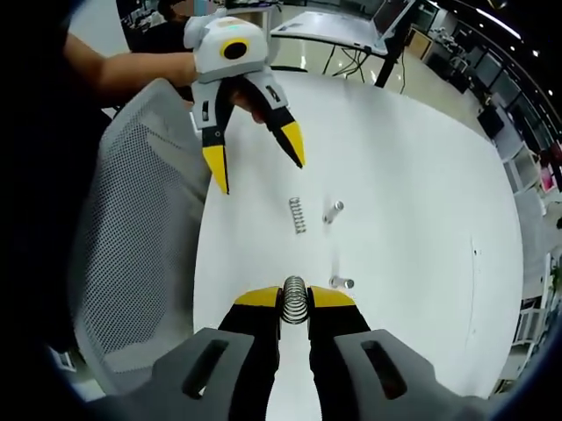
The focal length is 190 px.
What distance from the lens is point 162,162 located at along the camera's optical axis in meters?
0.22

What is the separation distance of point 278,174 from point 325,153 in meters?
0.09

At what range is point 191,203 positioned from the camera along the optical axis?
0.962ft

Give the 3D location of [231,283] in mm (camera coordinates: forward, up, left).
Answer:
(236, -105, 79)

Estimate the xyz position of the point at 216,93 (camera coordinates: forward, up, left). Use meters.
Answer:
(0.156, 0.119, 0.074)

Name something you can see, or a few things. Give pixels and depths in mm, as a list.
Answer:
- spring (296,301): 105 mm

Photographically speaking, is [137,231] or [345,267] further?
[345,267]

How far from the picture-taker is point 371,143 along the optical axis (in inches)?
13.29

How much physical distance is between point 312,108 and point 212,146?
287mm

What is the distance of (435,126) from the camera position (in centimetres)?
39.5

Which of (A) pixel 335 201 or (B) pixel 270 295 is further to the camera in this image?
(A) pixel 335 201

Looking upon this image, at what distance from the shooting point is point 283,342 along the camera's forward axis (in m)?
0.21

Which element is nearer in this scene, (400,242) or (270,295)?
(270,295)

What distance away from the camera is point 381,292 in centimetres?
23.8

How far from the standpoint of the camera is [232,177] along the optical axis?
29.3 centimetres

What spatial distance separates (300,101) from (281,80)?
0.11 metres

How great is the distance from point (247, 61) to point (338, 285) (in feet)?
0.90

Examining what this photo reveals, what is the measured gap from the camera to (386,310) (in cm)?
22.8
